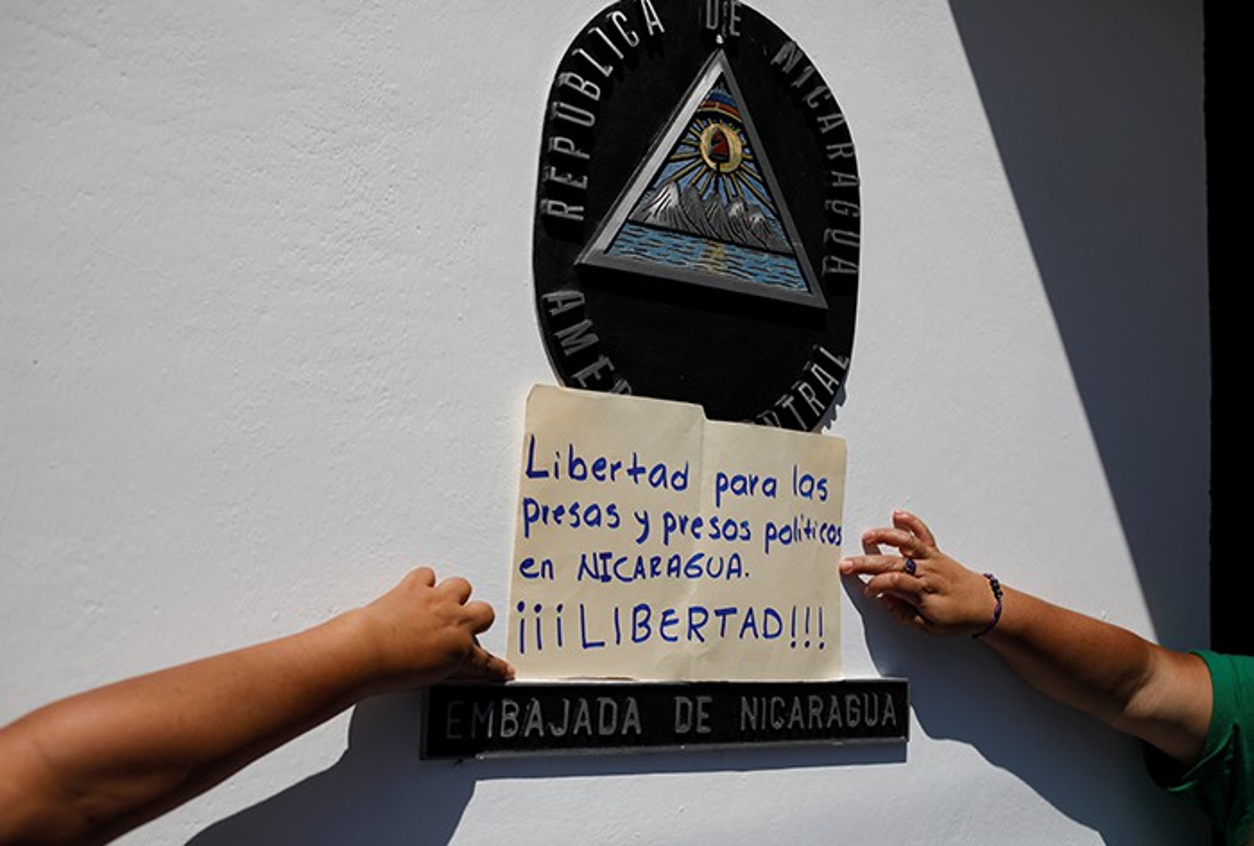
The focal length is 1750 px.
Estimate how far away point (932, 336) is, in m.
2.423
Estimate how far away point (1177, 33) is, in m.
2.831
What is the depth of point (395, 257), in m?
2.033
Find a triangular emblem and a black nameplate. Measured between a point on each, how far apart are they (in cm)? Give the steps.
Triangular emblem: at (708, 205), depth ≈ 222.2 cm
Black nameplate: at (656, 716), depth ≈ 212.2 cm
Difference across the image ≈ 63.4 cm
Depth difference = 222.2 - 212.2 = 10.0 cm
Straight-line distance = √(difference across the image² + depth difference²) = √(63.4² + 10.0²) = 64.2 cm
